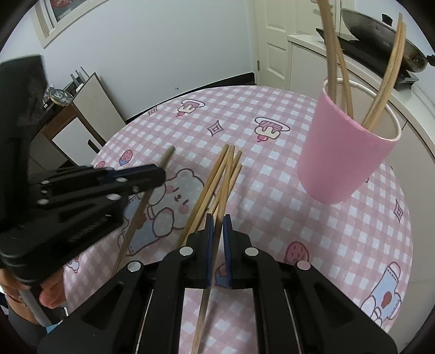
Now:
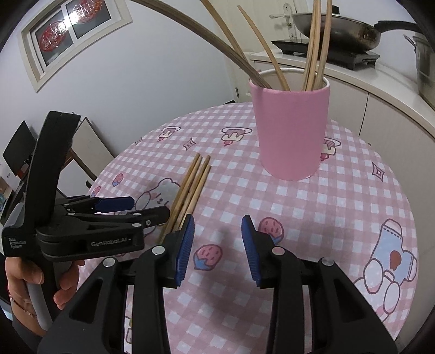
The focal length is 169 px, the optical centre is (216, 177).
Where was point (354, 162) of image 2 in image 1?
[382, 195]
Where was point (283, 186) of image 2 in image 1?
[316, 209]
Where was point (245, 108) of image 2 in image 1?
[282, 97]
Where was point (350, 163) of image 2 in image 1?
[378, 196]
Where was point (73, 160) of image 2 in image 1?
[77, 118]
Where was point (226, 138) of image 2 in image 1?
[260, 132]
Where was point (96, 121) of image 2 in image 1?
[104, 78]
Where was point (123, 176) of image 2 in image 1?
[132, 154]
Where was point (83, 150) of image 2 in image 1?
[86, 107]
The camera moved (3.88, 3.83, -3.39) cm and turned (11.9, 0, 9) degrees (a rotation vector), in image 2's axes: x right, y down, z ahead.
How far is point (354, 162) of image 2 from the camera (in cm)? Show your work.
In image 1: (382, 195)
Lens distortion: too large to triangulate
Depth ≈ 17.0 cm
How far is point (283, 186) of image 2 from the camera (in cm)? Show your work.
In image 1: (316, 209)
Lens distortion: too large to triangulate
Depth ≈ 18.3 cm
